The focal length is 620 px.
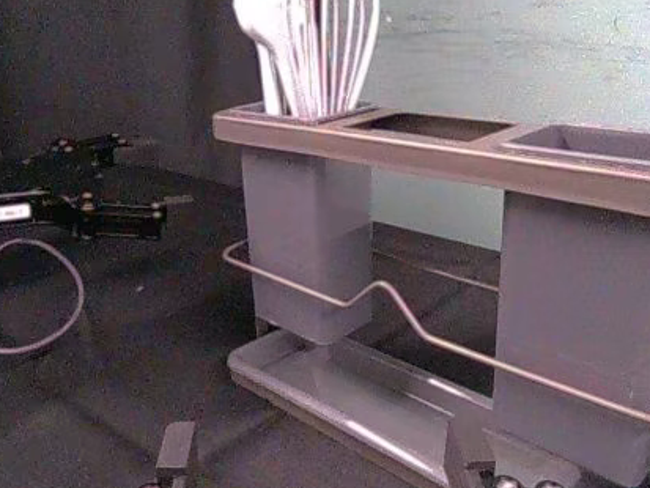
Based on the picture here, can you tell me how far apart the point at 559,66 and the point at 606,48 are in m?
0.056

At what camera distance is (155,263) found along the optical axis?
0.546 metres

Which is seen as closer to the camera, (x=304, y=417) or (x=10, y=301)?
(x=304, y=417)

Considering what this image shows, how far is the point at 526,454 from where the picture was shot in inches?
12.00

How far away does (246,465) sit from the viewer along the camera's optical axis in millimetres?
316

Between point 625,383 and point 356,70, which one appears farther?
point 356,70

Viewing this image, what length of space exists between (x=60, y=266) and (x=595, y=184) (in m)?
0.472

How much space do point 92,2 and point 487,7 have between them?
51.9 cm

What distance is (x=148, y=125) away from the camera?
89.7 centimetres

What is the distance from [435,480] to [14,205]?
0.285m

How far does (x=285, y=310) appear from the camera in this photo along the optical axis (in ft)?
1.132

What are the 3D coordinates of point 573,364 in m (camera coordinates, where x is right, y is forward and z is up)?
(0.092, 0.239, -0.044)

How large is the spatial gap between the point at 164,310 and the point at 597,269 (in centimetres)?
33.0

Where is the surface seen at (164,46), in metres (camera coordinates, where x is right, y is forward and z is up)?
(-0.232, 0.865, 0.285)

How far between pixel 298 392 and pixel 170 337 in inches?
4.97

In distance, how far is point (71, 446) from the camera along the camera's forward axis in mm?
329

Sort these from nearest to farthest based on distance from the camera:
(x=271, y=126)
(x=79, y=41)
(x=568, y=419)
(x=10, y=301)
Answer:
(x=568, y=419)
(x=271, y=126)
(x=10, y=301)
(x=79, y=41)

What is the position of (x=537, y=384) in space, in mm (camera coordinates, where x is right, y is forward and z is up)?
(83, 252, -55)

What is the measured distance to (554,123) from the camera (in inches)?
10.02

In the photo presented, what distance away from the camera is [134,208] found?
15.16 inches

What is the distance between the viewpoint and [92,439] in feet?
1.091

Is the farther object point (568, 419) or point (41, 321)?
point (41, 321)

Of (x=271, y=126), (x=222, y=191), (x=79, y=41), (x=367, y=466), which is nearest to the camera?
(x=271, y=126)
